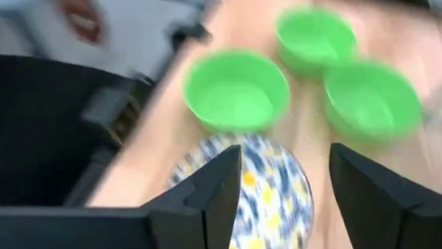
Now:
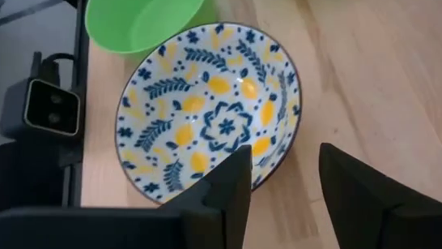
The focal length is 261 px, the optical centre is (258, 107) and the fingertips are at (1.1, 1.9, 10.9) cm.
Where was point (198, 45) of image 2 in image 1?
[256, 150]
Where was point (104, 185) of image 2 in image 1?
[119, 196]
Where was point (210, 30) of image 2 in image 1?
[268, 143]
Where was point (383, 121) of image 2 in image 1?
out of view
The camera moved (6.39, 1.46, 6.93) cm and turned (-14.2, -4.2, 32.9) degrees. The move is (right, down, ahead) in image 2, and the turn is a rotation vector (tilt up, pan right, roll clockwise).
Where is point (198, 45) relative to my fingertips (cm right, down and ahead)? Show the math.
In image 1: (256, 150)
Lens distortion: small
With the camera's turn undone = (256, 150) rotated by (14.2, 4.2, -32.9) degrees = (280, 77)
Parallax in x = 280 - 198 = 82 px
Pixels from centre = 280 - 258 = 22 px
Depth = (focal length * move right - pixels from centre * move ahead) / parallax = (261 * 6.39 - 22 * 6.93) / 82 = (1667.79 - 152.46) / 82 = 1515.33 / 82 = 18.5 cm
Right of the camera = (x - centre x) * depth / focal length = (198 - 258) * 18.5 / 261 = -4.3 cm
Down from the camera = (y - centre y) * depth / focal length = (45 - 107) * 18.5 / 261 = -4.4 cm
Offset = (right, down, depth) - fingertips = (-4.3, -4.4, 18.5) - (1.1, 1.9, 10.9) = (-5.4, -6.3, 7.6) cm
Is that point where the fingertips would close? no
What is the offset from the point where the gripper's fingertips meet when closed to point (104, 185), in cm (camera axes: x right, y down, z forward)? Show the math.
In image 1: (119, 196)
Lens distortion: small
With the camera's turn undone = (119, 196) rotated by (14.2, 4.2, -32.9) degrees = (197, 179)
Parallax in x = 197 - 104 = 93 px
Pixels from centre = 197 - 258 = -61 px
Depth = (focal length * move right - pixels from centre * move ahead) / parallax = (261 * 6.39 - (-61) * 6.93) / 93 = (1667.79 - (-422.73)) / 93 = 2090.52 / 93 = 22.5 cm
Right of the camera = (x - centre x) * depth / focal length = (104 - 258) * 22.5 / 261 = -13.3 cm
Down from the camera = (y - centre y) * depth / focal length = (185 - 107) * 22.5 / 261 = 6.7 cm
Offset = (right, down, depth) - fingertips = (-13.3, 6.7, 22.5) - (1.1, 1.9, 10.9) = (-14.4, 4.8, 11.6) cm
Is that point where the fingertips would close? no
